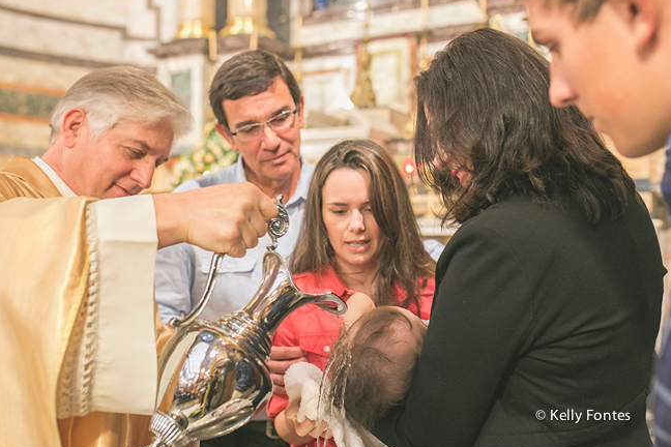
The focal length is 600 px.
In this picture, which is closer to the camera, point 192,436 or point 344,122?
point 192,436

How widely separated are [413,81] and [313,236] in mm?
950

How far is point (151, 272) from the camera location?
1.10 meters

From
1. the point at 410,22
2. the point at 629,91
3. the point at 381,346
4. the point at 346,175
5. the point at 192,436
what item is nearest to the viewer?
the point at 629,91

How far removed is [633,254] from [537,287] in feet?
0.82

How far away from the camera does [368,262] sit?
7.32 feet

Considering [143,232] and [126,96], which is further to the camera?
[126,96]

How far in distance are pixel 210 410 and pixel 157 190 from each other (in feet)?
19.9

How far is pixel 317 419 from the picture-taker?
4.20ft

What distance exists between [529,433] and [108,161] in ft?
4.35

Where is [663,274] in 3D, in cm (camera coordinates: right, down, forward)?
(68, 11, 125)

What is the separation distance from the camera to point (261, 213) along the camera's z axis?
1.15 meters

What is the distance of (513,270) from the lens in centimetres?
106

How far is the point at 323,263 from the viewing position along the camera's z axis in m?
2.22

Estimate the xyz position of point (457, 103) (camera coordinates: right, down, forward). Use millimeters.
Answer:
(251, -247, 1245)

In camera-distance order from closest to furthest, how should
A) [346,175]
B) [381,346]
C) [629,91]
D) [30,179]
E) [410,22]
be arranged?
1. [629,91]
2. [381,346]
3. [30,179]
4. [346,175]
5. [410,22]

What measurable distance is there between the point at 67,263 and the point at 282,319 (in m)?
0.40

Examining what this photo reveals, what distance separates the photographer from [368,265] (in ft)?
7.33

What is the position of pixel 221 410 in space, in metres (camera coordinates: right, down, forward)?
(-0.19, 0.32, 1.01)

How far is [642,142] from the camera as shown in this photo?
2.36 ft

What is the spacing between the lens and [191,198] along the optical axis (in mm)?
1135

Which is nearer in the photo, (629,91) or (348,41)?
(629,91)

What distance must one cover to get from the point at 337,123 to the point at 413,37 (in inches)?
84.6
